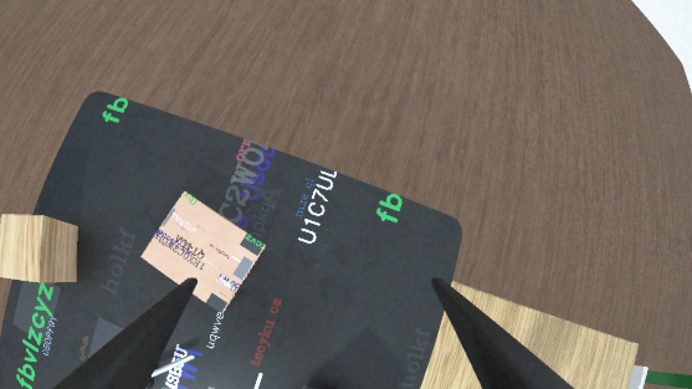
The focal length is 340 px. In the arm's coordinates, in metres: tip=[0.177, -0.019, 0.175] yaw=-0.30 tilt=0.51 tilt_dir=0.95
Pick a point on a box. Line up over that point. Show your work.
Box: at (203, 251)
Going straight down, the gripper lands at: (285, 278)
Error right in the image: about -0.067 m
Error up in the image: about 0.019 m
Image right, in the arm's axes = (cos(yaw), sin(yaw)) = (cos(-0.30), sin(-0.30)) = (0.955, -0.296)
Image up, in the arm's axes = (-sin(yaw), cos(yaw)) = (0.296, 0.955)
Move = error right * image right + error up * image up = -0.067 * (0.955, -0.296) + 0.019 * (0.296, 0.955) = (-0.058, 0.038) m
New position = tip + move = (0.177, -0.019) + (-0.058, 0.038) = (0.119, 0.019) m
Distance to move = sqrt((-0.058)^2 + 0.038^2) = 0.069 m
Already lined up (within 0.02 m)? 0.069 >= 0.02, so no
